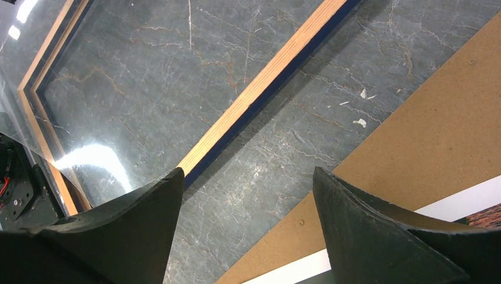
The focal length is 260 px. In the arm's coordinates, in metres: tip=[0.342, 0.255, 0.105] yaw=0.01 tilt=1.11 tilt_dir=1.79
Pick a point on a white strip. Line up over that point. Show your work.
White strip: pixel (477, 198)
Spot straight below the gripper: (288, 178)
Error right in the image ≈ 0.135 m
Error up in the image ≈ -0.015 m
Image right, in the arm's axes = (cos(yaw), sin(yaw)) = (cos(0.01), sin(0.01)) = (1.000, 0.010)
Image up, in the arm's axes = (-sin(yaw), cos(yaw)) = (-0.010, 1.000)
Move = error right * image right + error up * image up = 0.135 * (1.000, 0.010) + (-0.015) * (-0.010, 1.000) = (0.135, -0.014) m
Goal = tip + move = (0.342, 0.255) + (0.135, -0.014) = (0.477, 0.241) m
Distance to move = sqrt(0.135^2 + (-0.014)^2) = 0.136 m
Lined up to begin with (within 0.02 m)? 0.136 >= 0.02, so no
